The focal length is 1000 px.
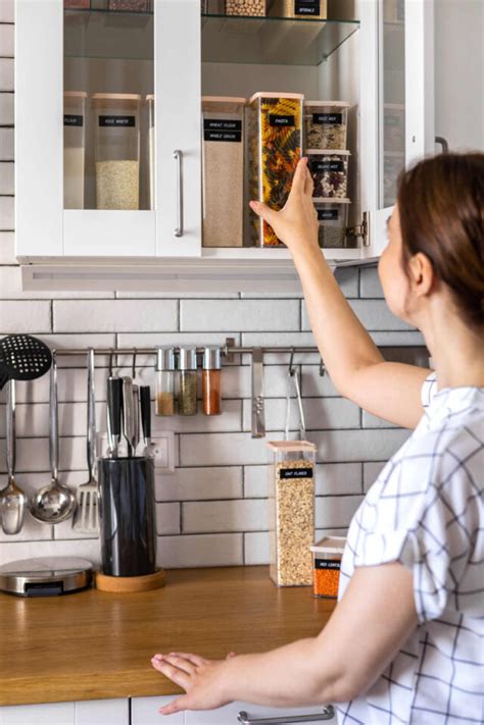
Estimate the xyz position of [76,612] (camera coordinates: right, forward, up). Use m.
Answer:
(-0.33, 1.96, -0.49)

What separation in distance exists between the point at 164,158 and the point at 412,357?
83cm

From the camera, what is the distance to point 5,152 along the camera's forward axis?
2.24m

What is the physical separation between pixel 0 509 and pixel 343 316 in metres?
0.99

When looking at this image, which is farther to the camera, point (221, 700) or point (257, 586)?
point (257, 586)

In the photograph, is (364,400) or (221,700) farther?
(364,400)

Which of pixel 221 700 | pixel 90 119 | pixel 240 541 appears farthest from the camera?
pixel 240 541

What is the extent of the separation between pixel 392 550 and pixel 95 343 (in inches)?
53.3

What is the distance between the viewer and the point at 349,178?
2.09 metres

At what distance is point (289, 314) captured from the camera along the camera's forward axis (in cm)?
237

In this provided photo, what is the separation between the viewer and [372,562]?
1.07 metres

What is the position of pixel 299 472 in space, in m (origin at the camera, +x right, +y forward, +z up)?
(0.13, 2.16, -0.24)

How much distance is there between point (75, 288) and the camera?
2254 mm

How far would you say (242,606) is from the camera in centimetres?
202

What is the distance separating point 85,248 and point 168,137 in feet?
0.89

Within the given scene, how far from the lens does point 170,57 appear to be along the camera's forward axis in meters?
1.95

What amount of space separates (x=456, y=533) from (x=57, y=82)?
49.4 inches

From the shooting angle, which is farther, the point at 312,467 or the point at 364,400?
the point at 312,467

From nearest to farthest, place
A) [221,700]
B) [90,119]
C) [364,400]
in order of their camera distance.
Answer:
[221,700] < [364,400] < [90,119]

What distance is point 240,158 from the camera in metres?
2.02

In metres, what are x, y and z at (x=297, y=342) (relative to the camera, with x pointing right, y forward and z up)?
(0.13, 2.38, 0.05)

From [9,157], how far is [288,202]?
0.80 m

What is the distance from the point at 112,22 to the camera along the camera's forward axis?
195cm
